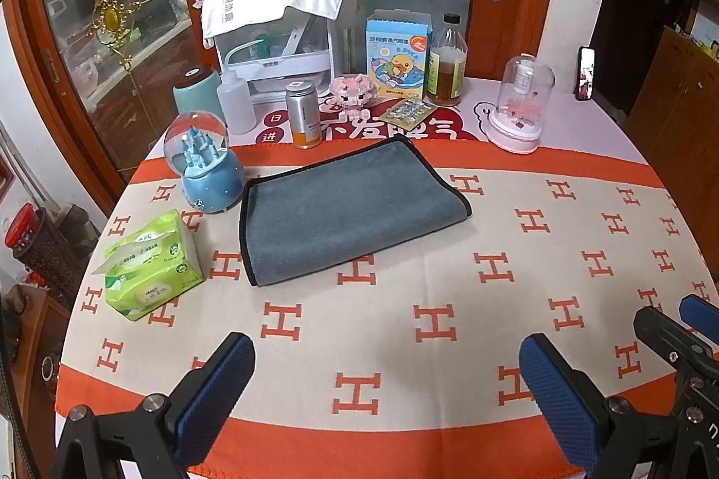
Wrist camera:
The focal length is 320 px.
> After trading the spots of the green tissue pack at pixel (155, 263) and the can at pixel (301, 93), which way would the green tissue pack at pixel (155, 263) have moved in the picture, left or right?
right
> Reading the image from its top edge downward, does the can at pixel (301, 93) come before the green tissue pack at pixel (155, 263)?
yes
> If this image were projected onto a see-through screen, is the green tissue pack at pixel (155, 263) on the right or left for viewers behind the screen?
right
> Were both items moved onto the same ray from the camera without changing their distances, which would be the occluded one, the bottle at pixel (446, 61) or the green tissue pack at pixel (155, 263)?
the bottle
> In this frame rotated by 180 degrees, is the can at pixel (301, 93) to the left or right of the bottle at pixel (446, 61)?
right
